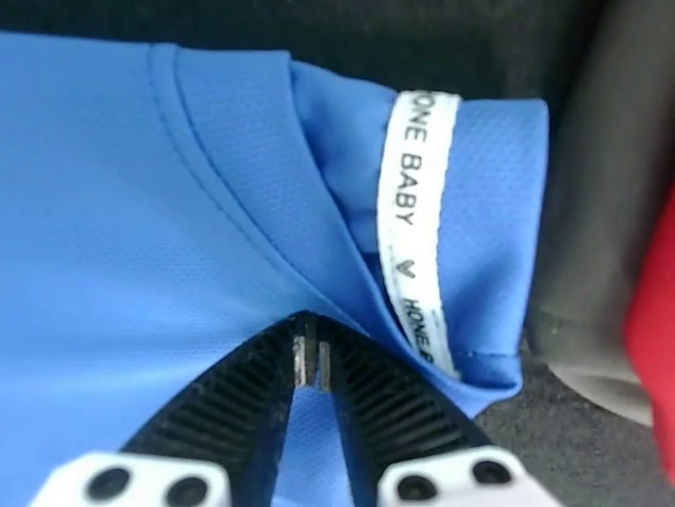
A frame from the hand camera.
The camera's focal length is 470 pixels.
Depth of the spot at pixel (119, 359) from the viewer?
~131 millimetres
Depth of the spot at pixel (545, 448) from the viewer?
~137 millimetres
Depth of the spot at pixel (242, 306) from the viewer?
~127 millimetres
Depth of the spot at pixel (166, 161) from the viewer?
~116 millimetres
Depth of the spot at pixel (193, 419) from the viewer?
~88 millimetres
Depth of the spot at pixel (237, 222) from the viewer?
~120 millimetres
